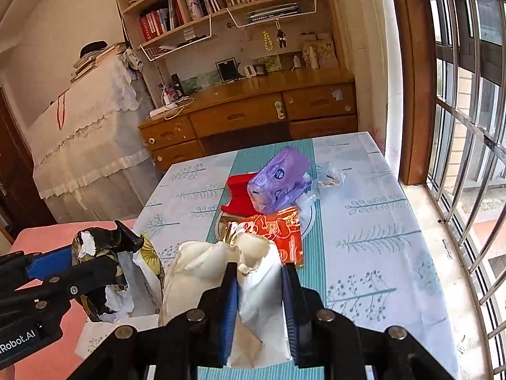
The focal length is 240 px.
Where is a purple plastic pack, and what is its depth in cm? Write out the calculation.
Pixel: (282, 181)
Opposite edges: (255, 207), (306, 157)
Span in pixels = √((306 − 255)² + (207 − 157)²) = 71 px
True span ≈ 14.7 cm
Distance = focal length × true span / span in pixels = 240 × 14.7 / 71 = 49.7 cm
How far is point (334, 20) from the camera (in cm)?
92.2
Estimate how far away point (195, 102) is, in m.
1.240
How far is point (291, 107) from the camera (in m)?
1.069
